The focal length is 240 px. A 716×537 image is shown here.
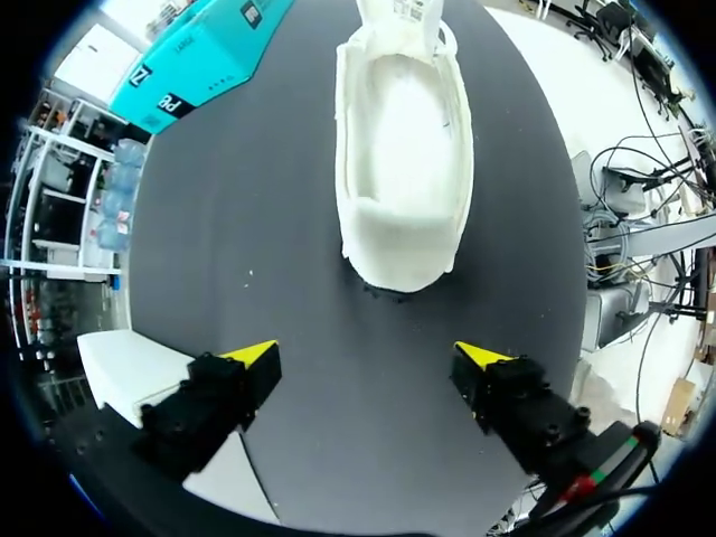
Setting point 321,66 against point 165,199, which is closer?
point 321,66

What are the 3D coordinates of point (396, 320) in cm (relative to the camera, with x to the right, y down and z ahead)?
(2.8, 4.9, 19.4)

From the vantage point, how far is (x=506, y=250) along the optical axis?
178 millimetres

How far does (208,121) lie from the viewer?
0.259 m

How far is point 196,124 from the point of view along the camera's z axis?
10.48 inches

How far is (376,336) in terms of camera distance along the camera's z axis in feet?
0.643

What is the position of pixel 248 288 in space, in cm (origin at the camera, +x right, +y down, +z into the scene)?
(-11.8, 2.6, 22.3)

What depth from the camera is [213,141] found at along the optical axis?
0.824 ft

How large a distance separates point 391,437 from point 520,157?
309 mm

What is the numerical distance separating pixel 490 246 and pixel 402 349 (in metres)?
0.117

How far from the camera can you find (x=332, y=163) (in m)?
0.212

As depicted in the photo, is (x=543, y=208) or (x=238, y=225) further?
(x=238, y=225)

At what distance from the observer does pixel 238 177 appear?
0.234 metres

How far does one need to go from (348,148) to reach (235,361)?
112 millimetres

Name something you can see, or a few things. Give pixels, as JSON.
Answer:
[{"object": "shoe", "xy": [403, 168]}]

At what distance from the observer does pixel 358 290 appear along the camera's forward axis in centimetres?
20.1

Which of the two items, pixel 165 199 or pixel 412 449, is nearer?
pixel 412 449

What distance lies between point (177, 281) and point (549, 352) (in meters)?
0.450
